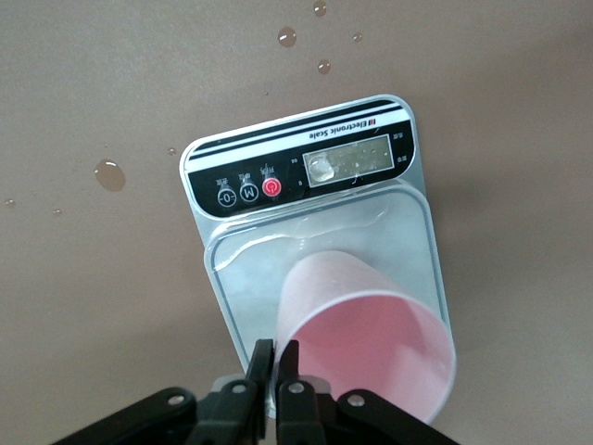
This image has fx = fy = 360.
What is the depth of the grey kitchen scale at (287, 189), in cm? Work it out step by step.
Real size ≈ 14.0 cm
Edges: (205, 252), (428, 209)
Apparent size = √((428 − 205)² + (252 − 209)²) = 227 px
Depth = focal length × real size / apparent size = 360 × 14.0 / 227 = 22.2 cm
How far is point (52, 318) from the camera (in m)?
0.268
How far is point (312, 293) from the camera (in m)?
0.163
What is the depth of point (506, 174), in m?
0.250
